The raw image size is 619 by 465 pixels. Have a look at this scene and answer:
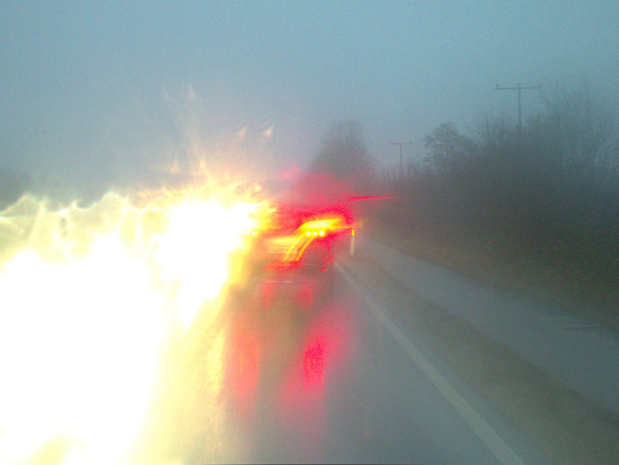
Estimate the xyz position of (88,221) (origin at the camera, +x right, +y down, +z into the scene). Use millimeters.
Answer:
(-4180, -216, 25024)

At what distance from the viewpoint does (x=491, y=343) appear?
1633 centimetres

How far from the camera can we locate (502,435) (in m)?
8.96

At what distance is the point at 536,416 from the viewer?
34.2 ft

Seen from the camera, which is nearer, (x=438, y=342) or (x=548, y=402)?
(x=548, y=402)

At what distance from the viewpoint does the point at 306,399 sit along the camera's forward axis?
21.1 metres

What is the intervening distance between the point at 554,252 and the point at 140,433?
23.6 meters

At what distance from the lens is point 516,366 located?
46.6ft

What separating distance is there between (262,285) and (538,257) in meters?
15.4

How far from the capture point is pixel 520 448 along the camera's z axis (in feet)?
27.4

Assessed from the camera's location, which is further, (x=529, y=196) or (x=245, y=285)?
(x=529, y=196)

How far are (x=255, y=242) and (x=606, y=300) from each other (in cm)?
657

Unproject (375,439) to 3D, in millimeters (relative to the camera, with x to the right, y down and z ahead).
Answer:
(439, 1370, 8858)

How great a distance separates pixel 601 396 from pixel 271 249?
389 inches

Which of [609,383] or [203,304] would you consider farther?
[203,304]

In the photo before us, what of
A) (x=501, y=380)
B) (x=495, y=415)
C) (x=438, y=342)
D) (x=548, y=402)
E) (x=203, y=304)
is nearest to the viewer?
(x=495, y=415)

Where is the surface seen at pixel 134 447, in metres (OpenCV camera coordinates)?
(-1.14, 1.38, 8.59)

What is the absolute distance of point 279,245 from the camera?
21.1 m

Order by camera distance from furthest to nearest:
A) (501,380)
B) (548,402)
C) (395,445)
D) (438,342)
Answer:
(438,342) > (501,380) > (548,402) > (395,445)

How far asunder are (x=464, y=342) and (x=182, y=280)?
20.0 ft

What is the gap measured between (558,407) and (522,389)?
5.26 ft

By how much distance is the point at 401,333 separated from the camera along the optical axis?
16.3 metres

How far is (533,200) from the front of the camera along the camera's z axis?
3430 cm
